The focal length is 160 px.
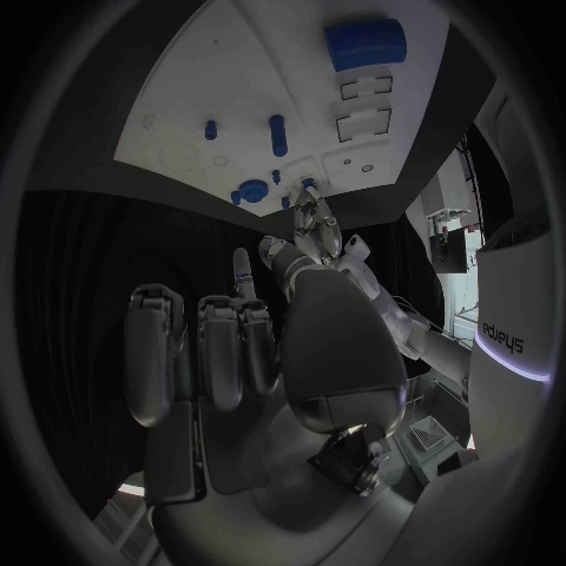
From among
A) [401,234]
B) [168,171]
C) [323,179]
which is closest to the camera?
[168,171]

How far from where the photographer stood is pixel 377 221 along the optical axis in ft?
2.010

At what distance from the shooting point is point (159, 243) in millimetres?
604

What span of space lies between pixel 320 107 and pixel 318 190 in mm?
205

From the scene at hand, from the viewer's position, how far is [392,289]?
1143 mm

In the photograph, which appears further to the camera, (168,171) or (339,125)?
(168,171)

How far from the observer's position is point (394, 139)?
167mm

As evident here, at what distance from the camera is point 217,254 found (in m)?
0.836

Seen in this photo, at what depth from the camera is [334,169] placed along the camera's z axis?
255 mm

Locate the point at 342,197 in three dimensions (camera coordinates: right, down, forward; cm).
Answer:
(17.3, -18.7, 39.2)

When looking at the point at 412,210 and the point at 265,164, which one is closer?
the point at 265,164

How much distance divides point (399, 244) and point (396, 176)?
1252 mm

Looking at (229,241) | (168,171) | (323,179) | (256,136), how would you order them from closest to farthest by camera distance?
(256,136) → (168,171) → (323,179) → (229,241)

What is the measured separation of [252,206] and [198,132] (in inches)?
10.49

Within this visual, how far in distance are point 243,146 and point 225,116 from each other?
0.053m

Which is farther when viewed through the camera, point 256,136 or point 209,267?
point 209,267

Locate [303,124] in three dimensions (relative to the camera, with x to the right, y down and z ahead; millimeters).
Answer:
(31, -164, 165)

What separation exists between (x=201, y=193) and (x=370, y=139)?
0.331 meters

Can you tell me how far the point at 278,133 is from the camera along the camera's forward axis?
0.138m

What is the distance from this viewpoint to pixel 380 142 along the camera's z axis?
17.8cm

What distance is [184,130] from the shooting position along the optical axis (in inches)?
5.39

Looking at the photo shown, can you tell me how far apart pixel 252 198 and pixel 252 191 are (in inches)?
0.75

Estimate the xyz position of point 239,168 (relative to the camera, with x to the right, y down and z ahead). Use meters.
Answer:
(-0.068, -0.156, 0.238)
